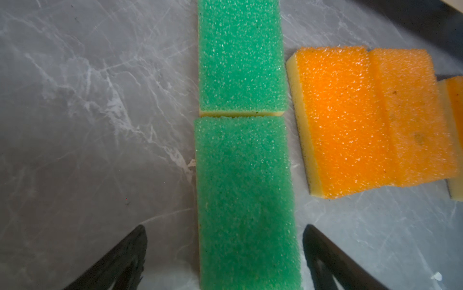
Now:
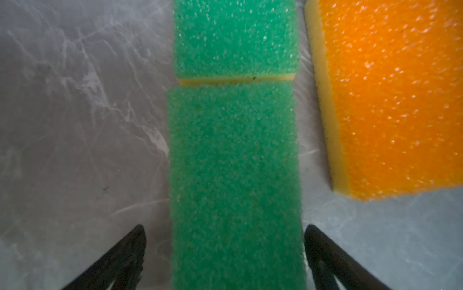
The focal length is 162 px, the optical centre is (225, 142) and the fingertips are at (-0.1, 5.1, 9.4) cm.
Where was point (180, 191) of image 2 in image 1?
[207, 199]
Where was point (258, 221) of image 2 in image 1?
[266, 219]
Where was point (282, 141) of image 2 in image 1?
[279, 159]
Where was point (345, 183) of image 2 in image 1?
[319, 187]
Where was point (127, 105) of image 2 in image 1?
[149, 129]
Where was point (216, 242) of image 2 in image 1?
[235, 238]
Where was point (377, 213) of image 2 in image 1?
[338, 208]
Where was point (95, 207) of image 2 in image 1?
[117, 221]
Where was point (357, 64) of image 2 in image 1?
[323, 107]
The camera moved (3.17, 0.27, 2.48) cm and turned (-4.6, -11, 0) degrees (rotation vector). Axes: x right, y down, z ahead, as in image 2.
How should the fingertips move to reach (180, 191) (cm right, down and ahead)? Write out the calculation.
In image 1: (207, 199)
Lens distortion: small
Without the rotation = (207, 199) rotated by (4.6, 11, 0) degrees = (238, 185)
Disparity in x = 238 - 180 = 58 px
Pixels from centre = 238 - 225 = 13 px
Depth = (focal length · move right - pixels from centre · move ahead) / disparity = (162 · 3.17 - 13 · 2.48) / 58 = (513.54 - 32.24) / 58 = 481.3 / 58 = 8.3 cm
Right of the camera ≈ -2.3 cm
Down from the camera ≈ 2.3 cm
Offset = (right, down, depth) - fingertips = (-2.3, 2.3, 8.3) - (-0.1, 5.1, 9.4) = (-2.2, -2.8, -1.1) cm
Would closing now pinch that exact spot? no
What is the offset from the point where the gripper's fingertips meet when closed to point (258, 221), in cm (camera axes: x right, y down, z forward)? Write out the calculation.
In image 1: (266, 219)
Lens distortion: small
Without the rotation = (266, 219) rotated by (4.6, 11, 0) degrees = (299, 208)
Disparity in x = 299 - 258 = 41 px
Pixels from centre = 299 - 225 = 74 px
Depth = (focal length · move right - pixels from centre · move ahead) / disparity = (162 · 3.17 - 74 · 2.48) / 41 = (513.54 - 183.52) / 41 = 330.02 / 41 = 8.0 cm
Right of the camera ≈ 1.6 cm
Down from the camera ≈ 3.7 cm
Offset = (right, down, depth) - fingertips = (1.6, 3.7, 8.0) - (-0.1, 5.1, 9.4) = (1.7, -1.4, -1.4) cm
Would closing now pinch that exact spot? no
